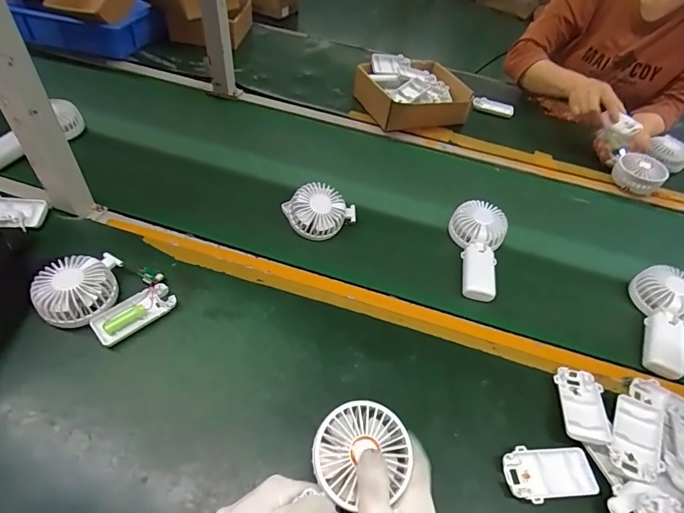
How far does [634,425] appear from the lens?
1.534ft

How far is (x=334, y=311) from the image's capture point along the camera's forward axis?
0.552m

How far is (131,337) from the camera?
495 mm

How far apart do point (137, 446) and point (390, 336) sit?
1.029ft

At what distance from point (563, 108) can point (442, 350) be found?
799 millimetres

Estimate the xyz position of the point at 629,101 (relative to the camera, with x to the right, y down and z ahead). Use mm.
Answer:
(704, -379, 1003)

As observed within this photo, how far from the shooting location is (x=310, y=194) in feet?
2.070

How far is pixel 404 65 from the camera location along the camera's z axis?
3.122 ft

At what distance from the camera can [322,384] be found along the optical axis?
1.579 ft

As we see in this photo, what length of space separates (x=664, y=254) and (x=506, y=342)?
375mm

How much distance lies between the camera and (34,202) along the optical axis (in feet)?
1.960

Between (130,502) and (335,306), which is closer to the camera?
(130,502)

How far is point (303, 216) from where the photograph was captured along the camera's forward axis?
626 millimetres

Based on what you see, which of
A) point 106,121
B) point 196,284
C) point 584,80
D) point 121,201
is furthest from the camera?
point 584,80

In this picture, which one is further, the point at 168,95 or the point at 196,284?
the point at 168,95

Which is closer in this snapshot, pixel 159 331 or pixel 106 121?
pixel 159 331

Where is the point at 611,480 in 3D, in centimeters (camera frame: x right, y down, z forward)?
(28.5, 23.7, 43.4)

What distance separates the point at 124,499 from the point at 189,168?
518 millimetres

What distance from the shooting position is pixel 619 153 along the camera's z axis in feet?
2.716

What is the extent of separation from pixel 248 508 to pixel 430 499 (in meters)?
0.154

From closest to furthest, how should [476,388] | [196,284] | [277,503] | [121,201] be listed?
[277,503]
[476,388]
[196,284]
[121,201]

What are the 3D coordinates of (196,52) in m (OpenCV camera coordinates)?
(-0.353, -0.495, 0.995)

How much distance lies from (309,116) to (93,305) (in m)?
0.576
